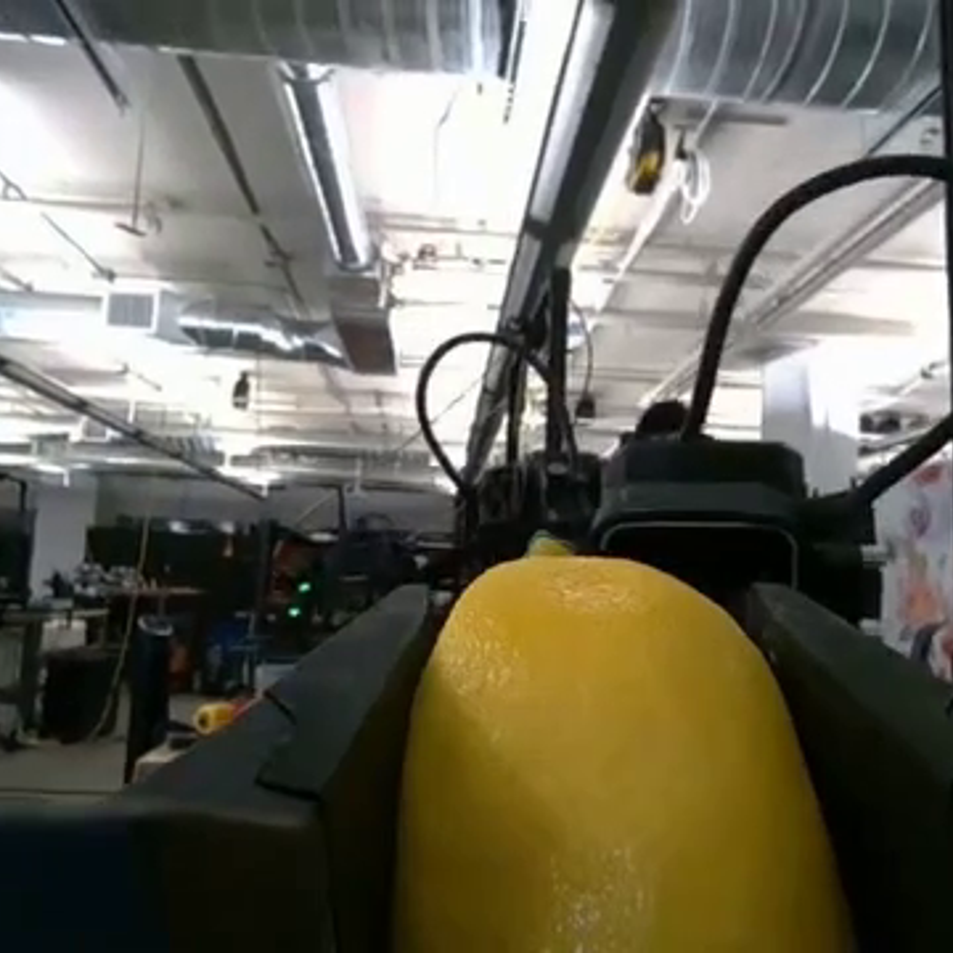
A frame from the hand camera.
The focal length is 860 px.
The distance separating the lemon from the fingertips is four centimetres.
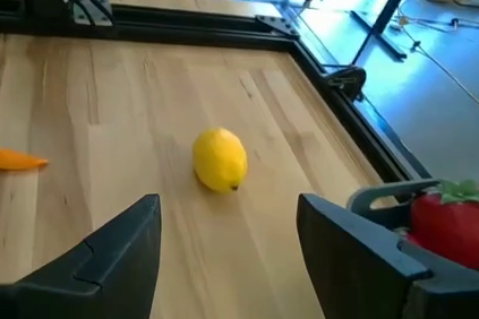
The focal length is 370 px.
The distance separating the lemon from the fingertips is twenty-three centimetres.
